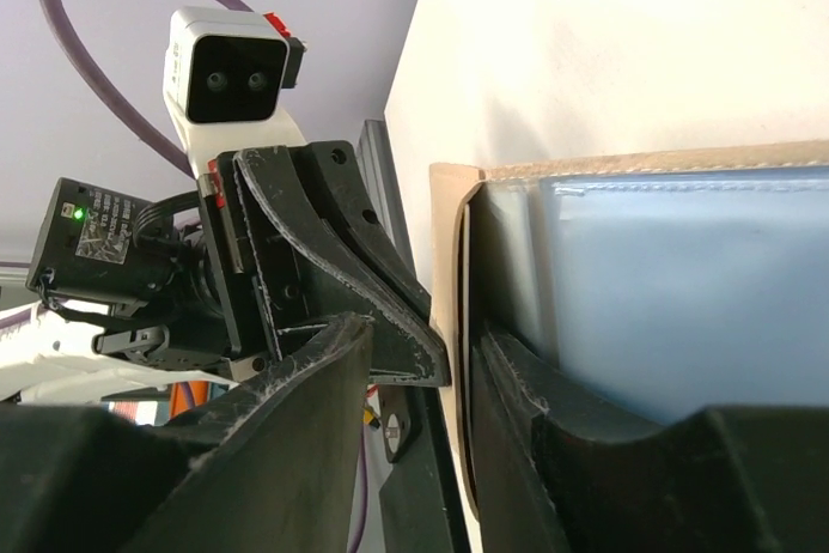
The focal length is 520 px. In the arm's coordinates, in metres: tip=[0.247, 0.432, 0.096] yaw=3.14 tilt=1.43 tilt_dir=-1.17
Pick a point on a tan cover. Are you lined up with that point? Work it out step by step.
Tan cover: pixel (457, 181)
Spot straight below the gripper: (647, 341)
Gap right in the image ≈ 0.033 m (measured parallel to the ground, though from here the point appears left of the landing spot)
Gap up in the image ≈ 0.031 m
Image right, in the arm's axes = (cos(yaw), sin(yaw)) = (cos(3.14), sin(3.14)) = (-1.000, 0.002)
Image up, in the arm's axes = (-sin(yaw), cos(yaw)) = (-0.002, -1.000)
Move = gap right * image right + gap up * image up = 0.033 * (-1.000, 0.002) + 0.031 * (-0.002, -1.000) = (-0.033, -0.031) m
Goal = tip + move = (0.247, 0.432) + (-0.033, -0.031) = (0.214, 0.401) m
Distance to move = sqrt((-0.033)^2 + (-0.031)^2) = 0.045 m
Lined up (within 0.02 m)? 0.045 >= 0.02, so no
